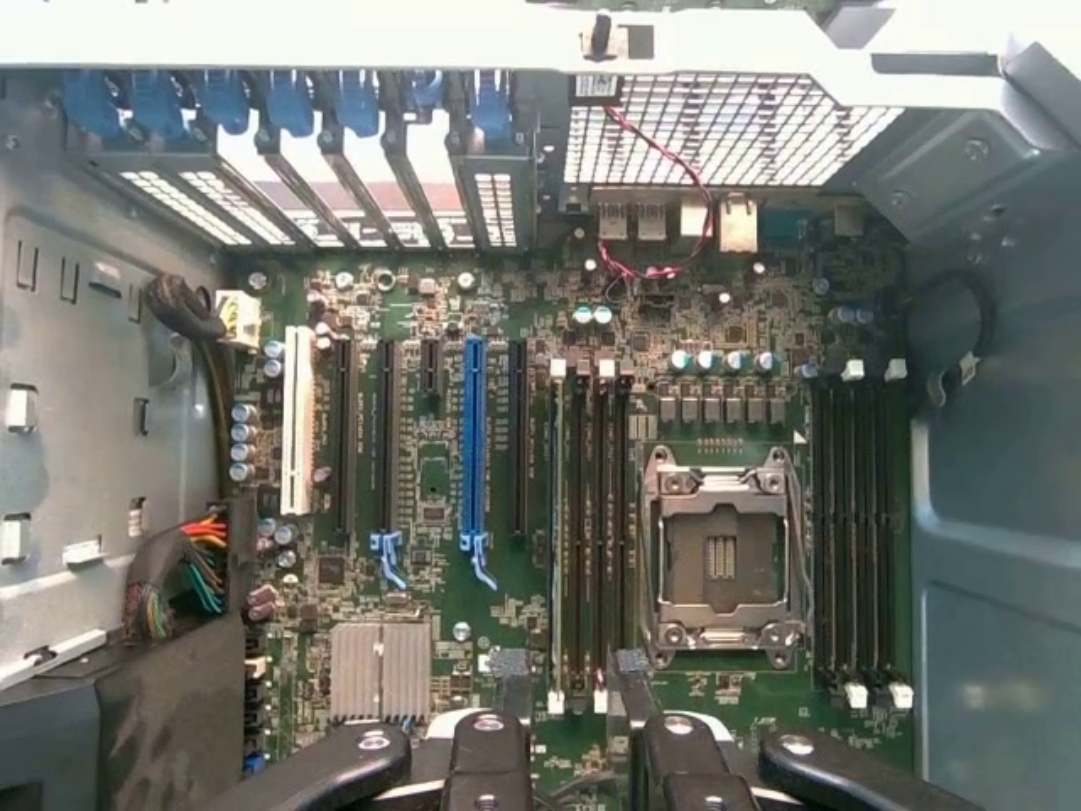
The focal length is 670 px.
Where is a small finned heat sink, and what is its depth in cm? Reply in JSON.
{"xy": [380, 668], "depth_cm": 30.3}
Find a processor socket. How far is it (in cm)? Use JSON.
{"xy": [723, 543], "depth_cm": 31.2}
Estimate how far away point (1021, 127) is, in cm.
18.9
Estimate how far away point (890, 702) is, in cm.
29.7
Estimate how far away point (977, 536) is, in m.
0.272
